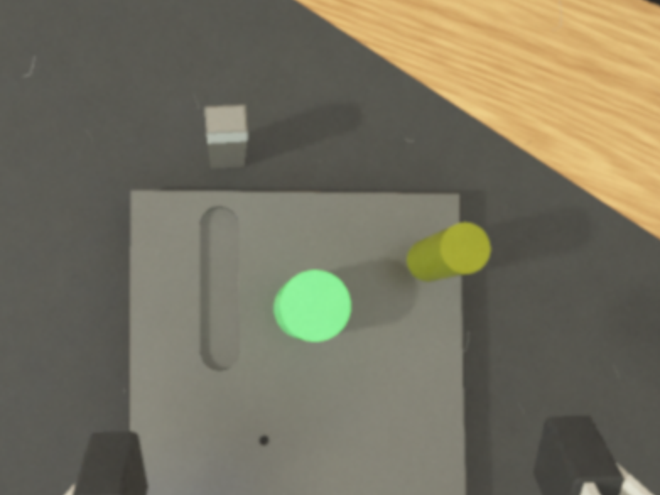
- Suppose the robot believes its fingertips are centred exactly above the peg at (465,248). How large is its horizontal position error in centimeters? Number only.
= 8.6
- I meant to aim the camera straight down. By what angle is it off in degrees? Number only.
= 10
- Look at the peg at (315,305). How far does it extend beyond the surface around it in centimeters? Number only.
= 3.7
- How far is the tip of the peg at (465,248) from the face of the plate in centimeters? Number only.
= 5.1
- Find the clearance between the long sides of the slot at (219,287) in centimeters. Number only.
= 1.7
